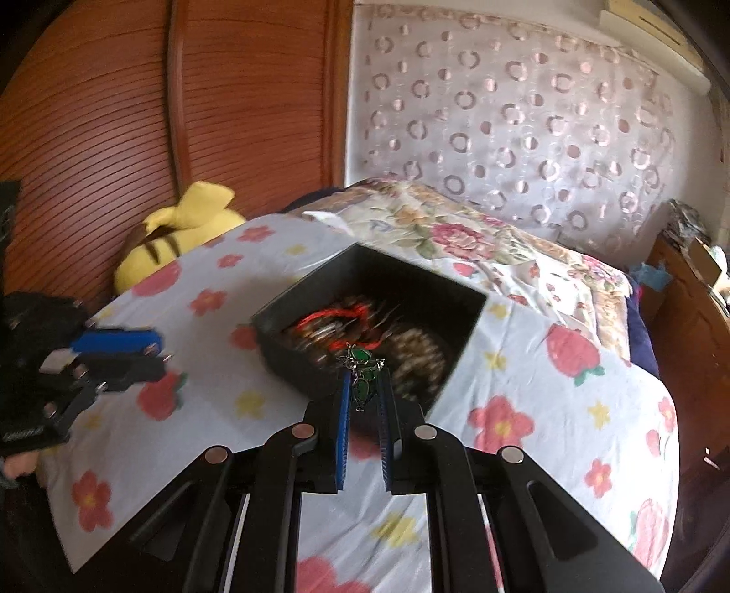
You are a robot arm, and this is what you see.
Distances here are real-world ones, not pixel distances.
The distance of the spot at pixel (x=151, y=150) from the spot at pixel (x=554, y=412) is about 99.3 cm.
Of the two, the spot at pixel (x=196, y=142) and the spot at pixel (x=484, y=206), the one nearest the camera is the spot at pixel (x=196, y=142).
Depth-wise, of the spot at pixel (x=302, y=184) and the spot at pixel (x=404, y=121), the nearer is the spot at pixel (x=302, y=184).
